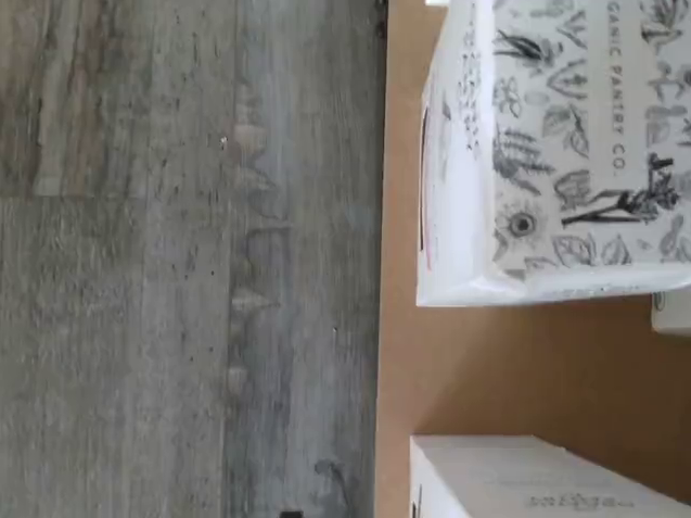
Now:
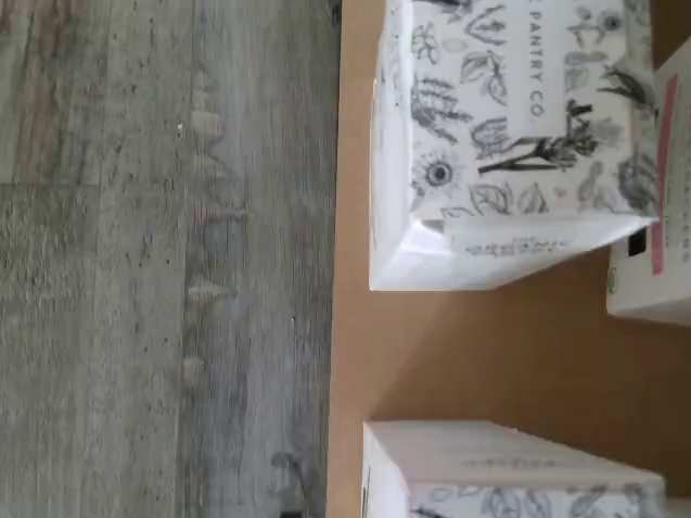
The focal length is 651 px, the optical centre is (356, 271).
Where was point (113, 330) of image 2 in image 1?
[160, 340]
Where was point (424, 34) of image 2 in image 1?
[506, 87]
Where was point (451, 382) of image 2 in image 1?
[496, 398]
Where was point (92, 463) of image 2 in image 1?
[141, 469]
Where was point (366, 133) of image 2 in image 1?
[412, 150]
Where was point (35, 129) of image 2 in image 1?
[82, 143]
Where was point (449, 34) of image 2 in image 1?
[531, 88]
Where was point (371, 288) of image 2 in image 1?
[417, 304]
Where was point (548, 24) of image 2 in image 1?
[629, 78]
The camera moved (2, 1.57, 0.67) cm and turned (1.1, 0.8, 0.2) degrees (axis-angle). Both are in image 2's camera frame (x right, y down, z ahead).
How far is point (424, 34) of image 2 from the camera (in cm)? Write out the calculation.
In image 1: (506, 87)
Lens distortion: small
With the camera's turn undone = (506, 87) rotated by (-1.1, -0.8, -0.2) degrees = (495, 100)
Parallax in x = 495 - 424 = 71 px
Pixels from centre = 495 - 356 = 139 px
Depth = (focal length × move right - pixels from centre × move ahead) / parallax = (651 × 2 - 139 × 0.67) / 71 = (1302 - 93.13) / 71 = 1208.87 / 71 = 17.0 cm
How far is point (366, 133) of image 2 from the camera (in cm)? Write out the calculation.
In image 1: (412, 150)
Lens distortion: small
With the camera's turn undone = (412, 150) rotated by (-1.1, -0.8, -0.2) degrees = (402, 163)
Parallax in x = 402 - 366 = 36 px
Pixels from centre = 402 - 356 = 46 px
Depth = (focal length × move right - pixels from centre × move ahead) / parallax = (651 × 2 - 46 × 0.67) / 36 = (1302 - 30.82) / 36 = 1271.18 / 36 = 35.3 cm
